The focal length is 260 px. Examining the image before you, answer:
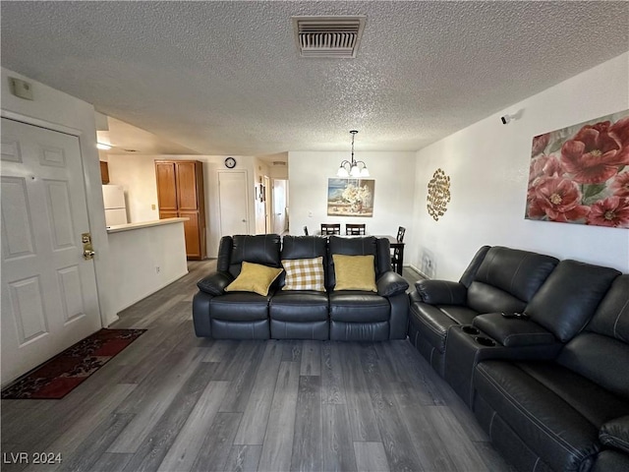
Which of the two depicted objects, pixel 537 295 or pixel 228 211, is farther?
pixel 228 211

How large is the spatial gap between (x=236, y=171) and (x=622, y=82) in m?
5.99

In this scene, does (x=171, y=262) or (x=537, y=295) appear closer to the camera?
(x=537, y=295)

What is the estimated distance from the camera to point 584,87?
1.98m

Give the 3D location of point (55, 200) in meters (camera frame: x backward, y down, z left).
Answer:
(-2.38, -0.33, 2.40)

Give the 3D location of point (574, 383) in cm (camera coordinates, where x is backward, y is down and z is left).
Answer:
(-138, 80, -140)

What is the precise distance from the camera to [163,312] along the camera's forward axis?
3326mm

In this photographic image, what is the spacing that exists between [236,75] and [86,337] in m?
2.98

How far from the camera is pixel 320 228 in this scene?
5.39 meters

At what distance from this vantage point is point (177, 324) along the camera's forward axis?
2.99 metres

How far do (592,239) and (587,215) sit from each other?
0.18m

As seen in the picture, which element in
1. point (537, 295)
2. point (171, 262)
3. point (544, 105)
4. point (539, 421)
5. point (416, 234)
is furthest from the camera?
point (416, 234)

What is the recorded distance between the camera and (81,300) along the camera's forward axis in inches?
104

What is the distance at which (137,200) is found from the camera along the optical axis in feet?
20.1

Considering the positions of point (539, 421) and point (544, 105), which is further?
point (544, 105)

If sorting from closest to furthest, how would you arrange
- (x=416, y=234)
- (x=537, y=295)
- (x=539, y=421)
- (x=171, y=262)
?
(x=539, y=421)
(x=537, y=295)
(x=171, y=262)
(x=416, y=234)

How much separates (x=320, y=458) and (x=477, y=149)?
11.9 feet

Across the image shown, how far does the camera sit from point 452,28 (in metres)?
1.47

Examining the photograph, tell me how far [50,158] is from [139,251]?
5.42 ft

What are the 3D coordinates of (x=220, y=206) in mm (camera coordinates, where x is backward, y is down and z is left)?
(-6312, -736, 2304)

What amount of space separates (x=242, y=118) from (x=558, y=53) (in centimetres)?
294

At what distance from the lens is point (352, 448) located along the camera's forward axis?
1.51 metres

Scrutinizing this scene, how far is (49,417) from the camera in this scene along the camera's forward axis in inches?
67.4
